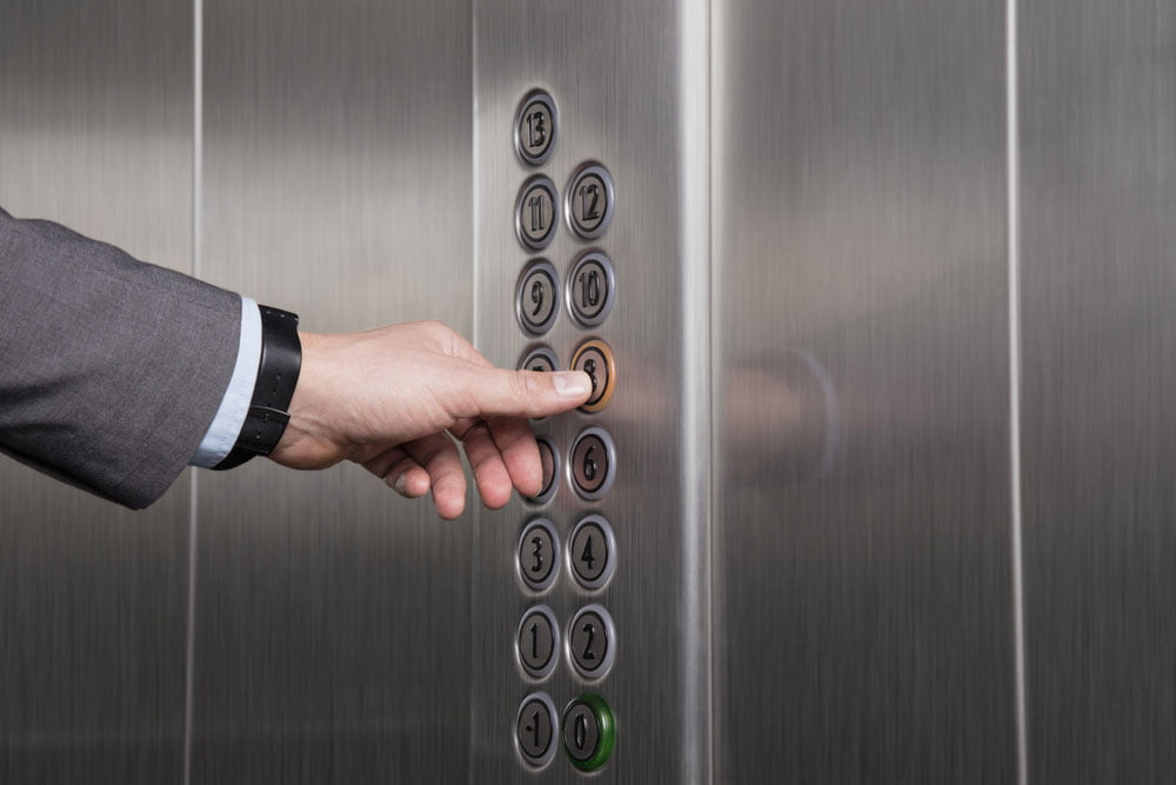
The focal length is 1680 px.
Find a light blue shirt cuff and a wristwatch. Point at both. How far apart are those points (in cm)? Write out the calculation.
Light blue shirt cuff: pixel (234, 392), depth ≈ 71.5 cm
Wristwatch: pixel (269, 388), depth ≈ 72.2 cm
Gap in the image plane ≈ 1.4 cm
Depth gap = 72.2 - 71.5 = 0.7 cm
Total distance = √(gap in the image plane² + depth gap²) = √(1.4² + 0.7²) = 1.6 cm
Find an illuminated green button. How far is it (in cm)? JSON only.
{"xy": [588, 732], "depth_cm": 72.3}
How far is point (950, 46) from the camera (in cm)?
61.8
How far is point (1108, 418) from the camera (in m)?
0.570
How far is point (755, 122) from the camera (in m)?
0.687
